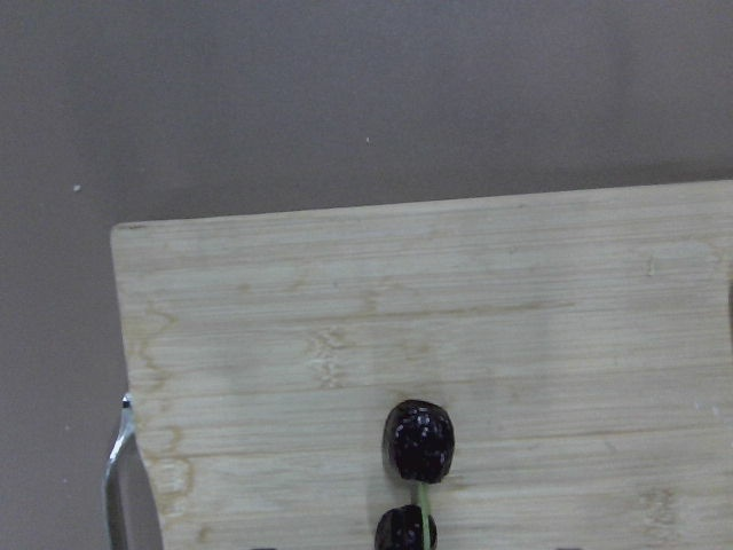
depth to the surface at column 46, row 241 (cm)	20.6
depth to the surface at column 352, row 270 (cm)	19.2
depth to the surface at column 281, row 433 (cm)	19.9
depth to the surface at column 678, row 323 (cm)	19.4
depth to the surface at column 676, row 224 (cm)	18.9
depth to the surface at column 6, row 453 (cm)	21.5
